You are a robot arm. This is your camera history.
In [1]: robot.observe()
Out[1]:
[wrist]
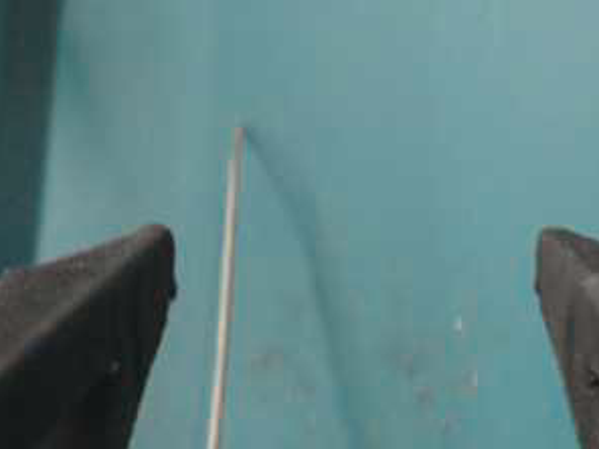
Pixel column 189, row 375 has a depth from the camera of 29.0 centimetres.
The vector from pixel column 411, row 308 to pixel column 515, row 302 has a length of 2.3 centimetres.
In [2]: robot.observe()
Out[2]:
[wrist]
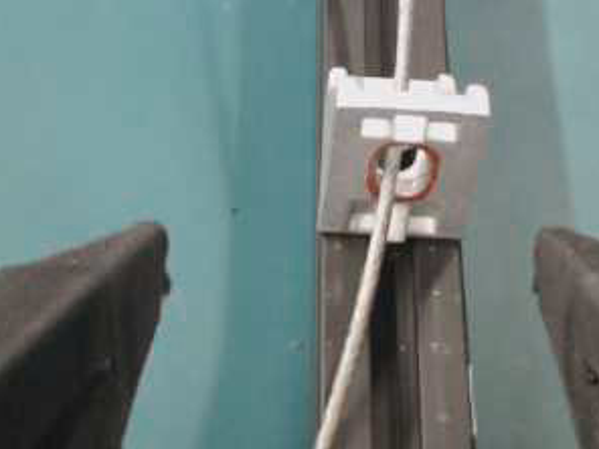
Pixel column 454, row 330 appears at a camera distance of 17.3 centimetres.
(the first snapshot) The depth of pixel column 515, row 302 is 29.2 centimetres.
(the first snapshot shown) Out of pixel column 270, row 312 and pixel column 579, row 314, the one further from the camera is pixel column 270, row 312.
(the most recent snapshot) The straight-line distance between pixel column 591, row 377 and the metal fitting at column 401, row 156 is 4.7 centimetres.
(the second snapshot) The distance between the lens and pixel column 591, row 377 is 13.4 centimetres.
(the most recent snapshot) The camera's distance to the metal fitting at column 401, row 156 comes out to 17.0 centimetres.
